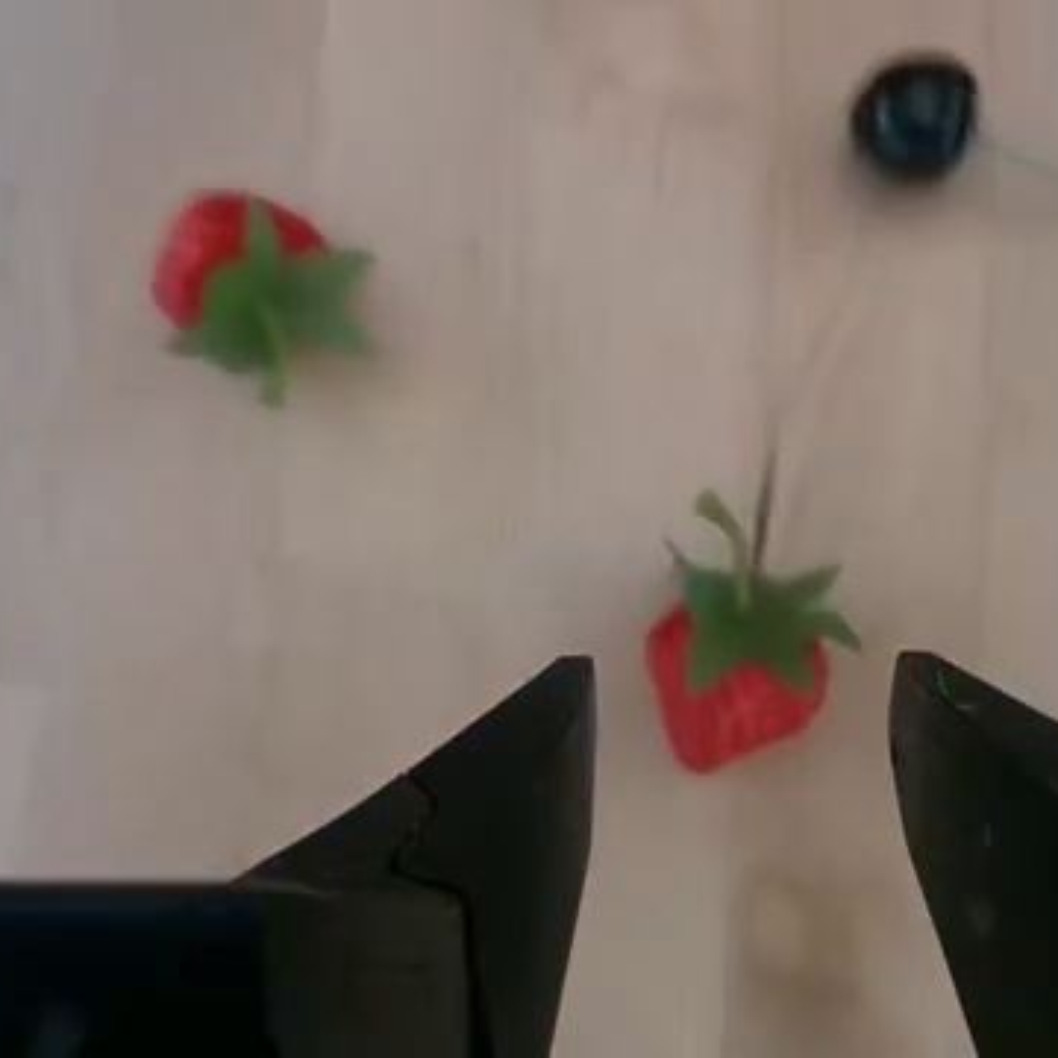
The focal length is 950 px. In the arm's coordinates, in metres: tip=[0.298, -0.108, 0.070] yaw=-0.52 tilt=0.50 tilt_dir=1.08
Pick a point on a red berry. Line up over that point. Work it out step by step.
Red berry: at (753, 709)
Where the gripper would land: (702, 698)
Gap right in the picture ~ 0.008 m
Gap up in the picture ~ -0.002 m
Picture right, in the arm's axes = (cos(yaw), sin(yaw)) = (cos(-0.52), sin(-0.52)) = (0.868, -0.497)
Picture up, in the arm's axes = (-sin(yaw), cos(yaw)) = (0.497, 0.868)
Move = gap right * picture right + gap up * picture up = 0.008 * (0.868, -0.497) + (-0.002) * (0.497, 0.868) = (0.006, -0.006) m
New position = tip + move = (0.298, -0.108) + (0.006, -0.006) = (0.304, -0.114) m
Distance to move = sqrt(0.006**2 + (-0.006)**2) = 0.008 m
Lined up before moving (within 0.02 m)? 0.008 < 0.02, so yes
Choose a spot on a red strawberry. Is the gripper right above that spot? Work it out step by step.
Red strawberry: at (257, 283)
Where the gripper would land: (702, 698)
Gap right in the picture ~ -0.079 m
Gap up in the picture ~ 0.074 m
Picture right, in the arm's axes = (cos(yaw), sin(yaw)) = (cos(-0.52), sin(-0.52)) = (0.868, -0.497)
Picture up, in the arm's axes = (-sin(yaw), cos(yaw)) = (0.497, 0.868)
Move = gap right * picture right + gap up * picture up = -0.079 * (0.868, -0.497) + 0.074 * (0.497, 0.868) = (-0.032, 0.103) m
New position = tip + move = (0.298, -0.108) + (-0.032, 0.103) = (0.266, -0.005) m
Distance to move = sqrt((-0.032)**2 + 0.103**2) = 0.108 m
Lined up (within 0.02 m)? 0.108 >= 0.02, so no
